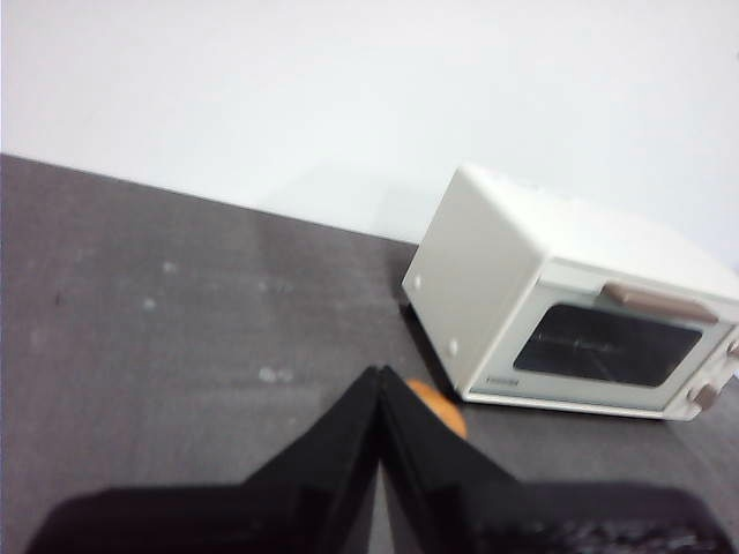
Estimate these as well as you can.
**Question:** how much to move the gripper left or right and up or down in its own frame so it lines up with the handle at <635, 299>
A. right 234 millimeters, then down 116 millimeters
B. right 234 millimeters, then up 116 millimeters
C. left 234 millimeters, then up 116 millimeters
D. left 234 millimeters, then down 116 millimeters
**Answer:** A. right 234 millimeters, then down 116 millimeters

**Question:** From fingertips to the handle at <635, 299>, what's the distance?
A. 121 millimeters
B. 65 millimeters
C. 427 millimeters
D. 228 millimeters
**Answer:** C. 427 millimeters

